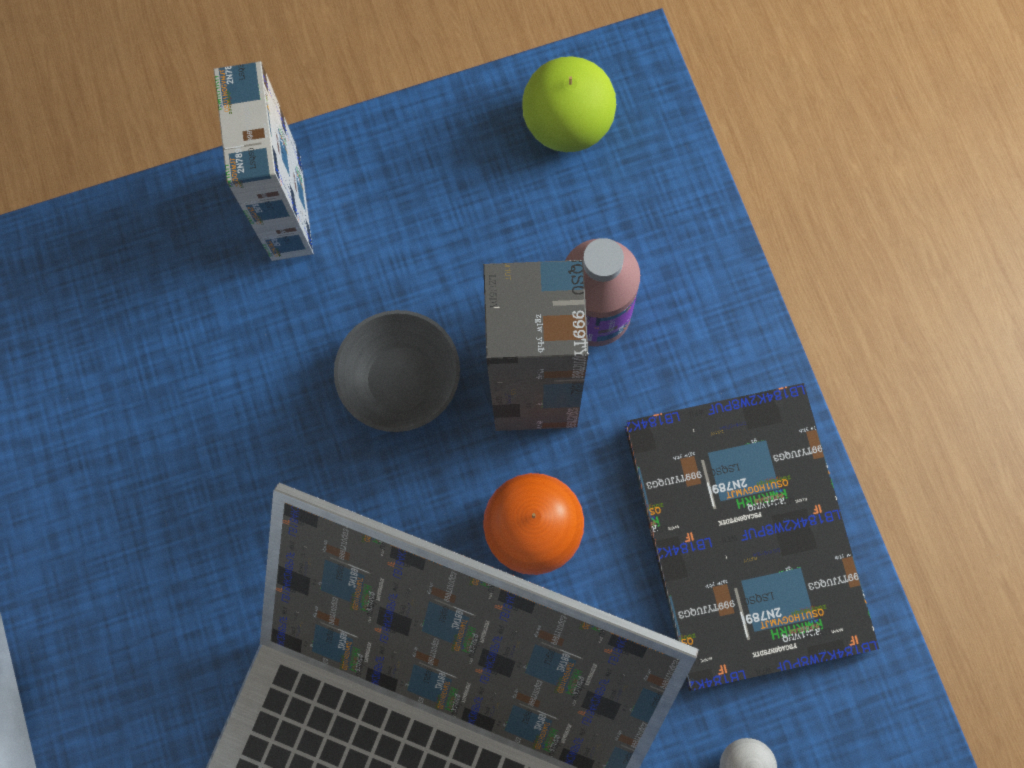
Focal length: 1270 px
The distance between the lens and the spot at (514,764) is 0.969 m.
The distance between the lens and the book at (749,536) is 1.003 m.
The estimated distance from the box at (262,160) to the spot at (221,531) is 0.306 m.
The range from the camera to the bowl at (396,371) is 1.060 m.
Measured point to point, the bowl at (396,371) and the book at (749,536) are 0.319 m apart.
